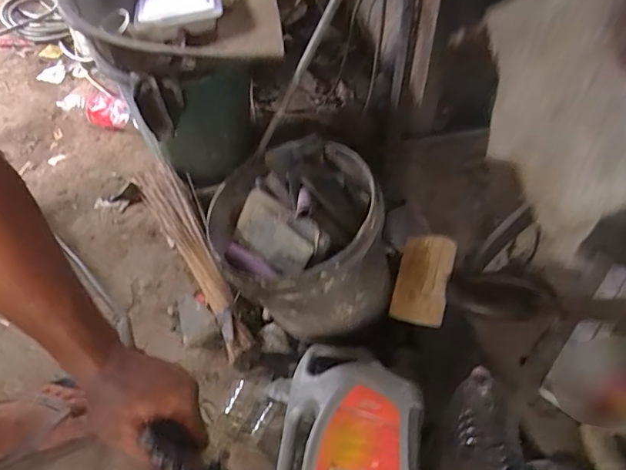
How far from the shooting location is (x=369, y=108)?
3.767ft

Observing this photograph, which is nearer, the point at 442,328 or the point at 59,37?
the point at 442,328

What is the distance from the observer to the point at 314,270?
63.5cm

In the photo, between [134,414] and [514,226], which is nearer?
[134,414]

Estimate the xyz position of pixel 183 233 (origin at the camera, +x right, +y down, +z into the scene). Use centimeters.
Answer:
(-26.6, -0.4, 99.6)

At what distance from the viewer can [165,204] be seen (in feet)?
3.493

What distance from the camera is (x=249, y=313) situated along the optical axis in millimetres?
920

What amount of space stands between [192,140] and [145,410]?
3.204 ft

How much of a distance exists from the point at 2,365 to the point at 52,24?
125.2 cm

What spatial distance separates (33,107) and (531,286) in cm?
136.5

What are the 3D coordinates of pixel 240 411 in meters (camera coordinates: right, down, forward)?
(-0.115, 0.280, 0.774)

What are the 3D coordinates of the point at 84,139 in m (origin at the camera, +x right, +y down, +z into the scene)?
(-0.602, -0.250, 1.270)

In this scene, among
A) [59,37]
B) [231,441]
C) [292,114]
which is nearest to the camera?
[231,441]

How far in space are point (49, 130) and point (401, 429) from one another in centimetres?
120.2

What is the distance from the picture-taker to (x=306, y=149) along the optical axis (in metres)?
0.713

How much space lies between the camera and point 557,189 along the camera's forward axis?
14.41 inches

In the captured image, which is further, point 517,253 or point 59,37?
point 59,37

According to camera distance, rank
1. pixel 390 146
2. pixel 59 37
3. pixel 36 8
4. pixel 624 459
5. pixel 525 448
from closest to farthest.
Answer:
1. pixel 624 459
2. pixel 525 448
3. pixel 390 146
4. pixel 59 37
5. pixel 36 8

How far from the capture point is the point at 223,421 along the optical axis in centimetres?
76.9

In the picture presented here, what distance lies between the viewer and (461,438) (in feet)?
2.023

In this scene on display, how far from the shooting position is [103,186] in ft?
3.764

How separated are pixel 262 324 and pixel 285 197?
27.8 cm

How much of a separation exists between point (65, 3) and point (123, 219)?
1.444 ft
